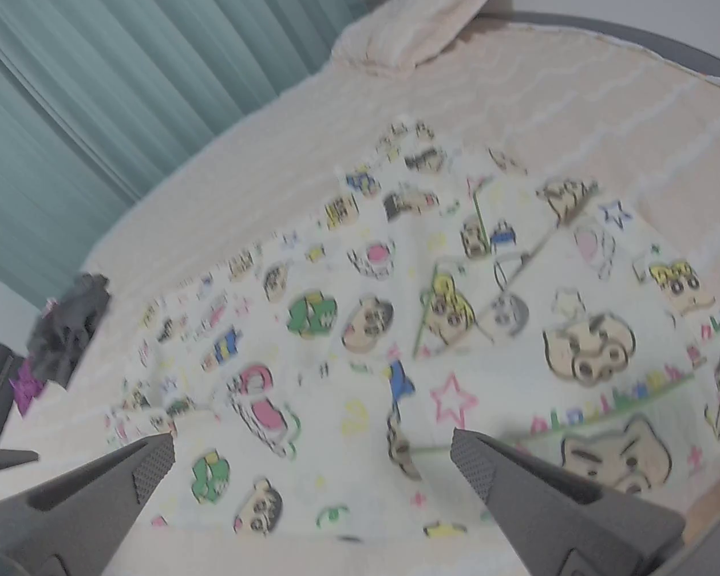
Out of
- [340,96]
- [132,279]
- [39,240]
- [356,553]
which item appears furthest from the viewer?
[39,240]

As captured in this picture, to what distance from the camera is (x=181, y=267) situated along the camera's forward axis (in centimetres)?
46.7

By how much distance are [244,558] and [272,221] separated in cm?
39.2

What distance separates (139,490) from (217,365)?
0.243m

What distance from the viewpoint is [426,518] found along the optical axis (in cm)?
13.5

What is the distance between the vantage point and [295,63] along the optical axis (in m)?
1.253

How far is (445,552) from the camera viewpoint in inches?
4.95

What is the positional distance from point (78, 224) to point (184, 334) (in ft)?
6.097

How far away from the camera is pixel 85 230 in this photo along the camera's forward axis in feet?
4.447

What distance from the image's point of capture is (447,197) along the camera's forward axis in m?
0.283

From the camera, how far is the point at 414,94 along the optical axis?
47.9 cm

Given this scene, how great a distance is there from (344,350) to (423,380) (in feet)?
0.257

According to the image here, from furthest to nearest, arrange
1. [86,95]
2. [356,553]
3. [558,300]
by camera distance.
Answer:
[86,95], [558,300], [356,553]

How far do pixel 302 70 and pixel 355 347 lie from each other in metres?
1.589

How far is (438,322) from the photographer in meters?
0.202

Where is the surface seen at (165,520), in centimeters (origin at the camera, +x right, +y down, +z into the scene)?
(-16.1, 20.7, 18.0)

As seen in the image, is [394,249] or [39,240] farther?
[39,240]

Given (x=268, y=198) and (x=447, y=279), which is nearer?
(x=447, y=279)

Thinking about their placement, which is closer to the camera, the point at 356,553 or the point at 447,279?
the point at 356,553

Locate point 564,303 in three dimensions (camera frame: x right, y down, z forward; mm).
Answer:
(133, 9, 177)

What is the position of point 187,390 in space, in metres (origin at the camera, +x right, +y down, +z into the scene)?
(-0.186, 0.114, 0.278)

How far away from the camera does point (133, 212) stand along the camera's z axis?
1.144m

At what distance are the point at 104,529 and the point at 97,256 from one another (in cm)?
153.0
